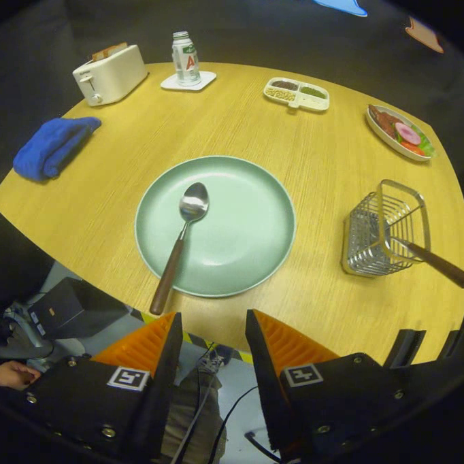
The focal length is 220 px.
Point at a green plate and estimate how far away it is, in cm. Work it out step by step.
Pixel: (241, 238)
Edges: (135, 226), (295, 226)
Span in pixels = 295 − 135 = 160 px
Physical span ≈ 20.7 cm
Depth = focal length × physical span ÷ span in pixels = 220 × 20.7 ÷ 160 = 28.5 cm
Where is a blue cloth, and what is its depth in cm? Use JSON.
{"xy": [44, 155], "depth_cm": 33.5}
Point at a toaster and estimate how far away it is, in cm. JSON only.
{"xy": [108, 77], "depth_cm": 38.9}
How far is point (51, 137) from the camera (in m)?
0.347
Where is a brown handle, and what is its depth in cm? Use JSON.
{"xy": [165, 286], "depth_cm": 22.4}
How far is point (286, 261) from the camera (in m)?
0.270
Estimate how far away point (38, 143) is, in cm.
35.3
